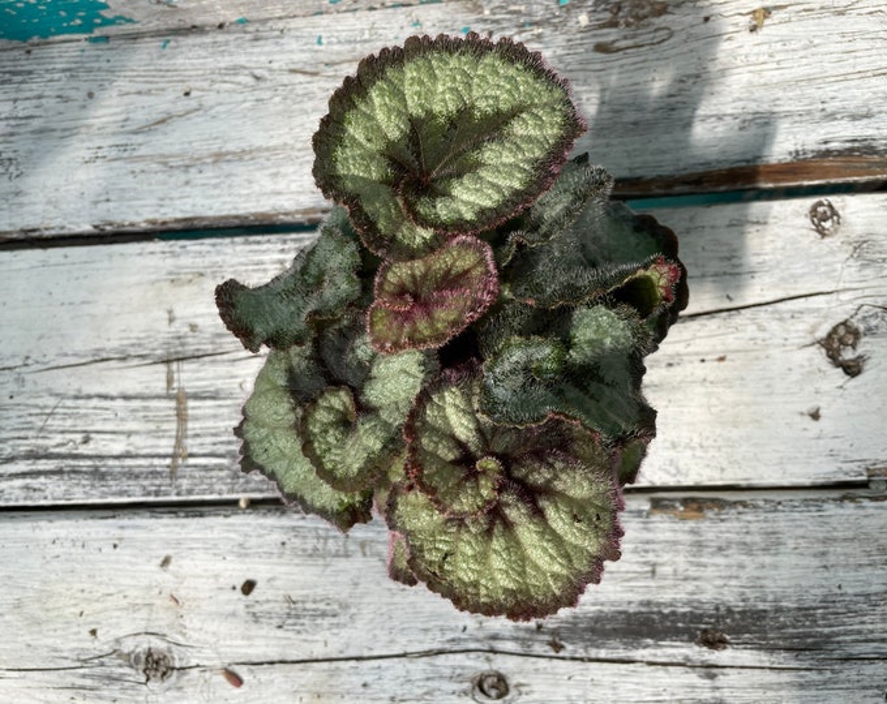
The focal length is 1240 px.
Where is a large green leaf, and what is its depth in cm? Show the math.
Location: (442, 140)
Edges: (320, 187), (568, 90)
Size in pixels = sqrt((568 - 320)^2 + (187 - 90)^2) = 266 px
Physical size ≈ 9.8 cm
Distance from the camera = focal length * physical size / size in pixels = 1240 * 9.8 / 266 = 45.7 cm
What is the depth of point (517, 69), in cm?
45.5
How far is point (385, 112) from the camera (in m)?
0.458
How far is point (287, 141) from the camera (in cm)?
63.7
